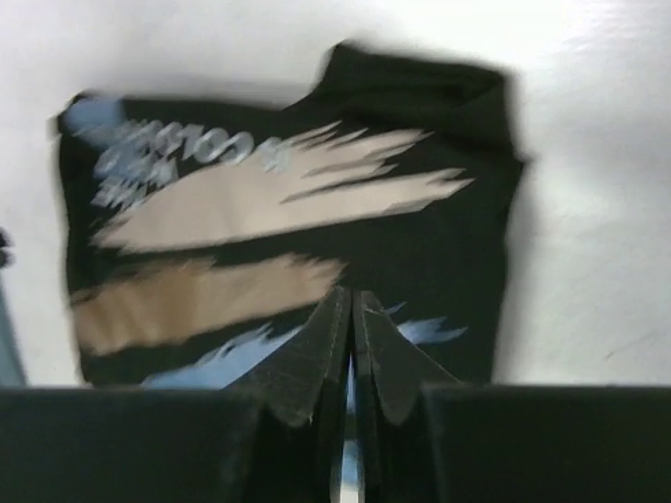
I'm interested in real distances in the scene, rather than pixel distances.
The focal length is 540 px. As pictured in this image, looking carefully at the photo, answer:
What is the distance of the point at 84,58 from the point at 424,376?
11.84 inches

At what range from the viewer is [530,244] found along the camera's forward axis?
0.213 meters

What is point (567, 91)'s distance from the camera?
0.186 m

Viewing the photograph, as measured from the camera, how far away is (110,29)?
290mm

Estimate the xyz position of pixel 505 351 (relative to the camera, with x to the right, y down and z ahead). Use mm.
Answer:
(75, 44, 236)

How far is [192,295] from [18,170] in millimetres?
205

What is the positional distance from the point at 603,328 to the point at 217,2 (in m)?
0.221

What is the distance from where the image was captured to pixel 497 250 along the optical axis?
8.22 inches

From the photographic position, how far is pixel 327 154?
8.87 inches

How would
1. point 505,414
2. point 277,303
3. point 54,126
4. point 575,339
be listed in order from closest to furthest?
1. point 505,414
2. point 575,339
3. point 277,303
4. point 54,126

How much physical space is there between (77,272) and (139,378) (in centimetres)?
6.9

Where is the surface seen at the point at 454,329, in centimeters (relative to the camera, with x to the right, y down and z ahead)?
(4.9, 3.2, 22.0)

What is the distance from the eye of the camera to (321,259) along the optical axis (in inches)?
9.32

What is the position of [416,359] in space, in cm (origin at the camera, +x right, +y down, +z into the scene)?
(1.4, 1.9, 9.6)

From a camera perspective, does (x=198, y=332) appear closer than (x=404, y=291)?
No

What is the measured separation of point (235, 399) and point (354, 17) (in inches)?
8.21

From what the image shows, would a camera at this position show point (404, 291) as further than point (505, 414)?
Yes

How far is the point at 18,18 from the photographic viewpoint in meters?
0.326

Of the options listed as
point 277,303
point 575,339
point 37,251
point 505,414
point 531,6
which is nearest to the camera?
point 505,414

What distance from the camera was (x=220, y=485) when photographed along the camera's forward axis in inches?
1.34

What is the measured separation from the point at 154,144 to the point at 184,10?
0.067 metres

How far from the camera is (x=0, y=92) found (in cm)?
36.2
